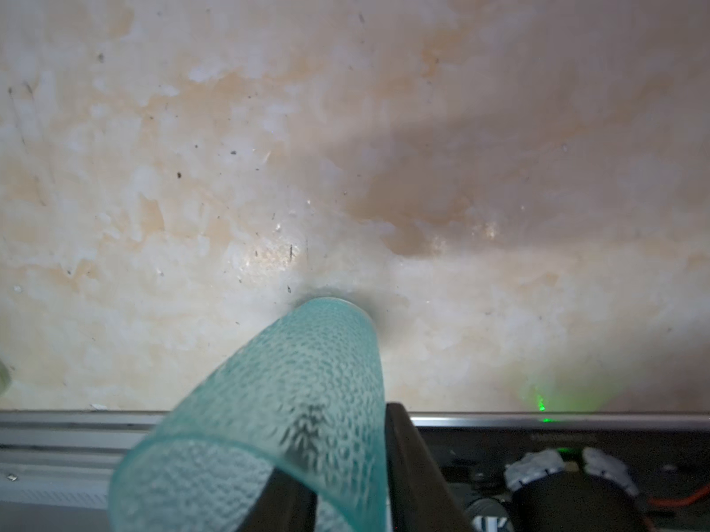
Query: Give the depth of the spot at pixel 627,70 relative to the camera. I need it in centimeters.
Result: 10 centimeters
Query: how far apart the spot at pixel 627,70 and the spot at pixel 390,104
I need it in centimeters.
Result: 8 centimeters
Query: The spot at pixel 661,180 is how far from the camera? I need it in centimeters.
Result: 11 centimeters
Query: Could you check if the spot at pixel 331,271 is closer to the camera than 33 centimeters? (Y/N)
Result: Y
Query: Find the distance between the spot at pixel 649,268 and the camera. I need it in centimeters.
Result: 13 centimeters
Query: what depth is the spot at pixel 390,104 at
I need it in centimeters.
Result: 12 centimeters
